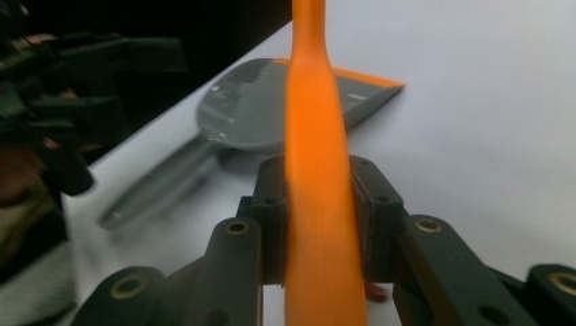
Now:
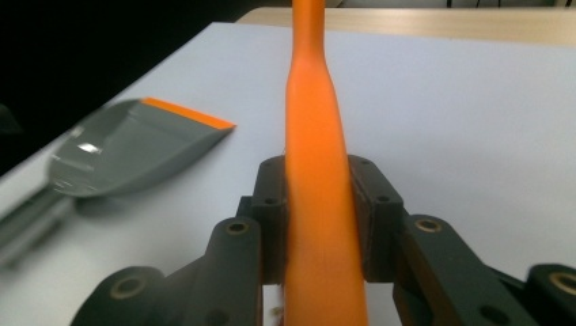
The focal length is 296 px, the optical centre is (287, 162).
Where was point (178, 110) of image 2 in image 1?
hidden
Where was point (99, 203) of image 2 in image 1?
[245, 159]
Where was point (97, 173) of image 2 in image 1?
[239, 128]
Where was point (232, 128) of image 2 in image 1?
[402, 87]
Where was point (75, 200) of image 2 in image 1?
[219, 156]
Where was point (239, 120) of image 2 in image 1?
[407, 79]
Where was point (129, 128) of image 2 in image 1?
[265, 86]
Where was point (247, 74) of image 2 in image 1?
[402, 31]
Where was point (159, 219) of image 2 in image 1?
hidden
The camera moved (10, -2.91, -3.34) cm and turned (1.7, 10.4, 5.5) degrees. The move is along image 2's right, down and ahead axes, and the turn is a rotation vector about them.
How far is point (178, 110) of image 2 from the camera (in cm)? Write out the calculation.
Same point in image 1: hidden, so can't triangulate
Depth ≈ 35.1 cm
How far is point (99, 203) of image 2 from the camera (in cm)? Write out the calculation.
Same point in image 1: (245, 159)
Lens distortion: small
Without the rotation = (245, 159) rotated by (-1.7, -10.4, -5.5) degrees = (188, 175)
Parallax in x = 188 - 99 = 89 px
Pixels from centre = 188 - 287 = -99 px
Depth = (focal length · move right - pixels from centre · move ahead) / parallax = (296 · 10 - (-99) · (-3.34)) / 89 = (2960 - 330.66) / 89 = 2629.34 / 89 = 29.5 cm
